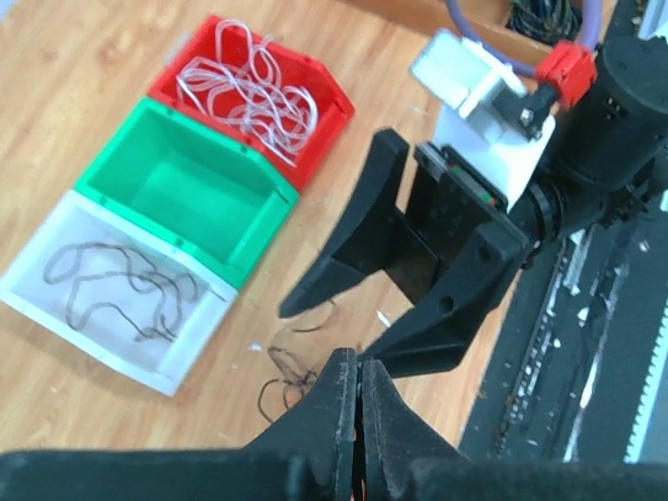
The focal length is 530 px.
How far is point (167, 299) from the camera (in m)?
0.55
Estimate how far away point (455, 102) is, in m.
0.22
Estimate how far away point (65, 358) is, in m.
0.54
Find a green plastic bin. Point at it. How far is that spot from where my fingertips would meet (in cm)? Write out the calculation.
Where the fingertips would meet: at (358, 366), depth: about 14.9 cm
Green plastic bin: at (187, 182), depth: about 59.5 cm
Ahead = object depth - fingertip depth = 59.5 - 14.9 = 44.6 cm
Right of the fingertips: about -19.4 cm
Down from the fingertips: about -15.0 cm
Distance = sqrt(ahead^2 + right^2 + down^2) = sqrt(44.6^2 + (-19.4)^2 + (-15.0)^2) = 50.9 cm
